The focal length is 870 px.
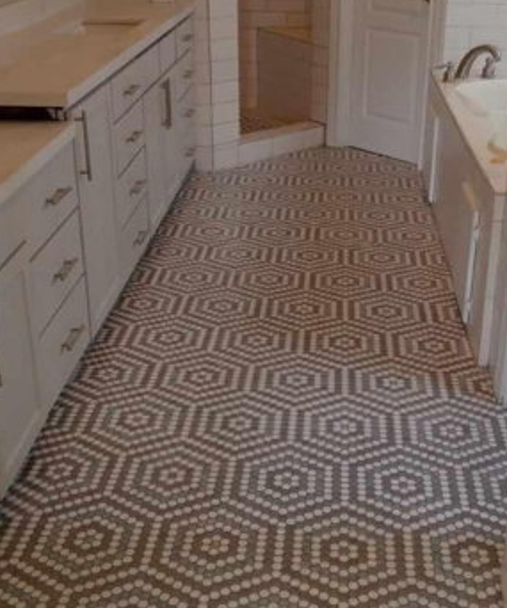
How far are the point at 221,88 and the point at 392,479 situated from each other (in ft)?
10.1

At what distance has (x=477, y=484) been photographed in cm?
228

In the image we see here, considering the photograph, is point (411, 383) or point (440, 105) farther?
point (440, 105)

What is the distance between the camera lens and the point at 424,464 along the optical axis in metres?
2.36

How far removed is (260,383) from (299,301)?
2.16 feet

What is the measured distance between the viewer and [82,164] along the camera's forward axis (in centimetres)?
272

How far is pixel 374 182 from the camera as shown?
15.6 ft

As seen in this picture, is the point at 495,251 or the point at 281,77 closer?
the point at 495,251

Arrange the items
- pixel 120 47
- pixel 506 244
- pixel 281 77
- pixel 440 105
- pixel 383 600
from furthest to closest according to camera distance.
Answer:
pixel 281 77 > pixel 440 105 > pixel 120 47 > pixel 506 244 > pixel 383 600

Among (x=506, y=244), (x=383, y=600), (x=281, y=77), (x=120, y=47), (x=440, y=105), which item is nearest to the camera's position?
(x=383, y=600)

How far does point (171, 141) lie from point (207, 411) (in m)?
1.93

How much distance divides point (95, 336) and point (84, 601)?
4.02 feet

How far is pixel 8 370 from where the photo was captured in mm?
2126

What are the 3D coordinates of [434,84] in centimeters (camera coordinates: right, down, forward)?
(88, -106, 421)

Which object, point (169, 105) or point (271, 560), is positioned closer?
point (271, 560)

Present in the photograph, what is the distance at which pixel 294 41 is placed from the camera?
5.78 meters

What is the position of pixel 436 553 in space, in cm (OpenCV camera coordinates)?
(43, 59, 204)

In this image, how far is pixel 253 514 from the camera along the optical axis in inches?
85.8

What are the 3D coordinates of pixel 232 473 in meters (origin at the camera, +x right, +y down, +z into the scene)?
(-0.06, 0.45, 2.34)

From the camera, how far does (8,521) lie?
2180 mm

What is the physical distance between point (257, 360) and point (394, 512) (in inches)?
35.0

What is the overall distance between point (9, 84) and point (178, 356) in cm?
102

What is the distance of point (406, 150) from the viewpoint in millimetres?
5057
